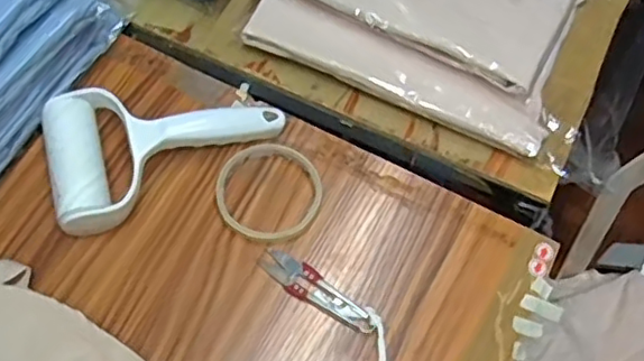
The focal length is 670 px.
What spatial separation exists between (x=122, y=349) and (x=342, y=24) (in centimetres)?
32.6

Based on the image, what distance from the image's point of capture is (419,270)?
1.740 feet

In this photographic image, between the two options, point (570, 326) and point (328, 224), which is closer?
point (328, 224)

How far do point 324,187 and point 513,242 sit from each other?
0.160 metres

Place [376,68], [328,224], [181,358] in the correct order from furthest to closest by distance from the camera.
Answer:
[376,68], [328,224], [181,358]

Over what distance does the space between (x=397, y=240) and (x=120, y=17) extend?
12.67 inches

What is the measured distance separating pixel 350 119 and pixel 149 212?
7.32 inches

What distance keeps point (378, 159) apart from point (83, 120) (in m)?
0.245

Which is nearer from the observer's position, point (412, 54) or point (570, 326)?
point (412, 54)

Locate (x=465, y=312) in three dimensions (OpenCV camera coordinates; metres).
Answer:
(0.110, 0.102, 0.517)

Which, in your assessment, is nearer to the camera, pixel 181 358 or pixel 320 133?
pixel 181 358

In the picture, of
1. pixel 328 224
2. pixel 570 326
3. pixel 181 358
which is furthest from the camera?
pixel 570 326

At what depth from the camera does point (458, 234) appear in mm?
546

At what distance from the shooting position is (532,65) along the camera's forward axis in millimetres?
537

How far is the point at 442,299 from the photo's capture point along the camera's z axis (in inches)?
20.50

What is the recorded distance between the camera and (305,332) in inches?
20.01

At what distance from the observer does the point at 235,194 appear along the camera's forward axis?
54.7 cm

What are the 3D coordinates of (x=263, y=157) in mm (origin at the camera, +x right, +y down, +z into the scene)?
(-50, -20, 568)

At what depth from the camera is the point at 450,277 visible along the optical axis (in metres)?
0.530

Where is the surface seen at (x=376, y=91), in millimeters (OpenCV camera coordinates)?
(46, -76, 570)

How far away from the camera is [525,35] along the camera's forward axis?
1.819 ft

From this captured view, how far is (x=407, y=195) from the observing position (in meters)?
0.558

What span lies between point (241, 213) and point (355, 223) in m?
0.092
